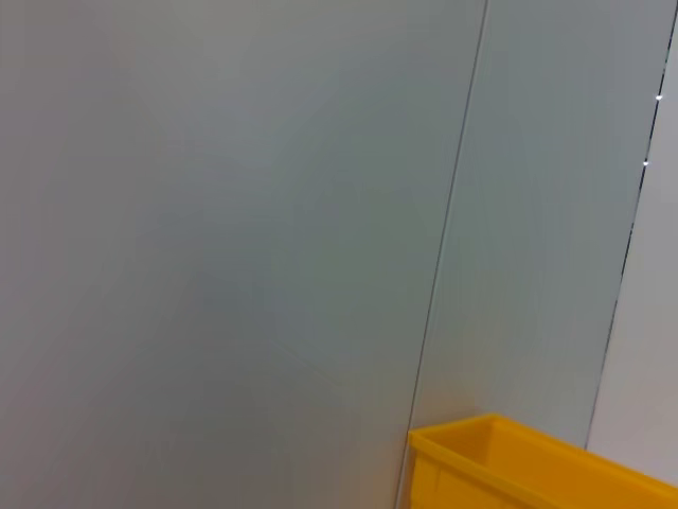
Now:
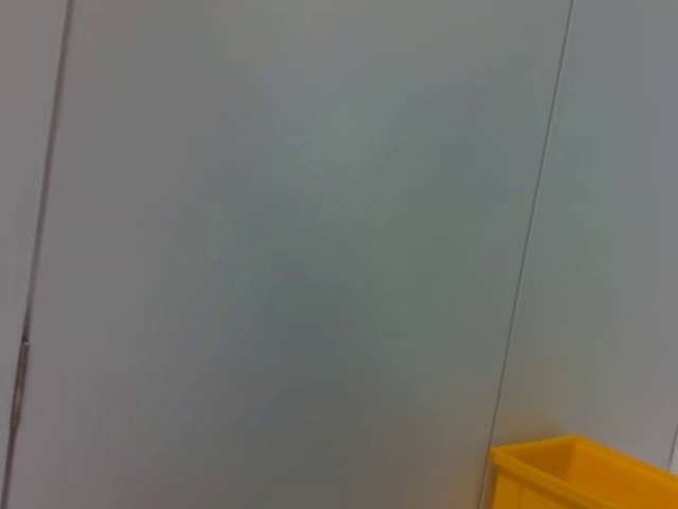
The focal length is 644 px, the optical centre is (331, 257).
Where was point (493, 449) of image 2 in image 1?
[411, 432]
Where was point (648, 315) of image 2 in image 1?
[566, 293]
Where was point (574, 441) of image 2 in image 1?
[493, 421]
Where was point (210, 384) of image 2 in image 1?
[99, 384]
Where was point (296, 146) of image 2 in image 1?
[192, 122]
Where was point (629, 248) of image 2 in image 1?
[547, 227]
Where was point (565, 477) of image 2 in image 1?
[483, 457]
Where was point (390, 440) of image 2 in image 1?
[304, 431]
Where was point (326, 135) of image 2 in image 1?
[227, 110]
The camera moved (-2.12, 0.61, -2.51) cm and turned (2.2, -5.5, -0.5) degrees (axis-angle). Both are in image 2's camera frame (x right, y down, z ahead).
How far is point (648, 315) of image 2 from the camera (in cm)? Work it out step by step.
Match in image 1: (566, 293)
Lens distortion: small
Without the rotation = (566, 293) rotated by (-2.2, 5.5, 0.5) degrees = (639, 322)
Parallax in x = 639 - 648 = -9 px, too small to triangulate
Depth by eye ~ 73.5 cm
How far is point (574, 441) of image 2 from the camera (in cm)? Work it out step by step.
Match in image 1: (493, 421)
Lens distortion: small
Without the rotation = (493, 421) rotated by (-2.2, 5.5, 0.5) degrees = (561, 455)
Parallax in y = 455 - 441 = 14 px
Pixels from centre = 455 - 257 = 198 px
Depth = (focal length * move down - pixels from centre * move ahead) / parallax = (644 * 0.61 - 198 * (-2.51)) / 14 = (392.84 - (-496.98)) / 14 = 889.82 / 14 = 63.6 cm
